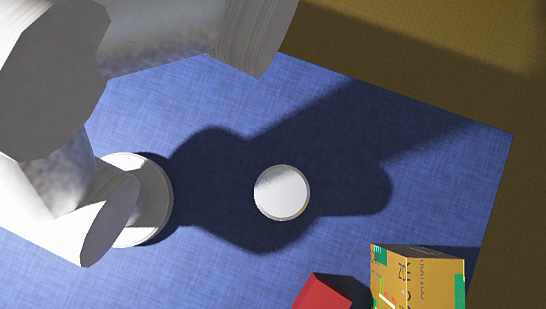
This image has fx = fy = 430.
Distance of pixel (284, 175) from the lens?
~50.2 centimetres
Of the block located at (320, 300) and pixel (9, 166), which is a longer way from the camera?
the block located at (320, 300)
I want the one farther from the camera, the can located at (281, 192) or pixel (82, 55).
the can located at (281, 192)
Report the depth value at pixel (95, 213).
~37.8 centimetres
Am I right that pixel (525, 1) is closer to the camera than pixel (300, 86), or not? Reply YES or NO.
NO
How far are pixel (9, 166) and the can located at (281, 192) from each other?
~28.3 centimetres
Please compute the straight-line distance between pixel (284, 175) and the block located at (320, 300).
~17.6 centimetres
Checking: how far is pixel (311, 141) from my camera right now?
~63.0 centimetres
